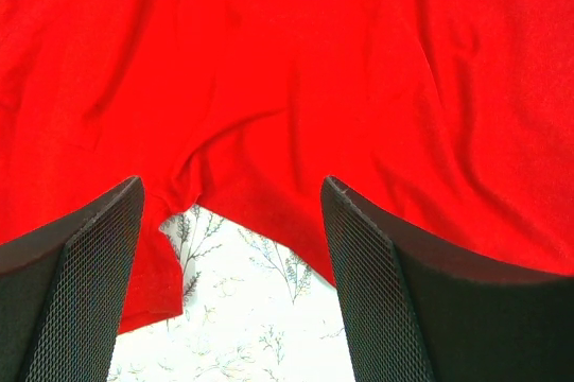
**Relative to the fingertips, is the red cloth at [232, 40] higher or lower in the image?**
Higher.

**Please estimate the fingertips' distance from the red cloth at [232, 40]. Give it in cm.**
14.4 cm.

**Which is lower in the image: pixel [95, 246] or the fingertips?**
Pixel [95, 246].

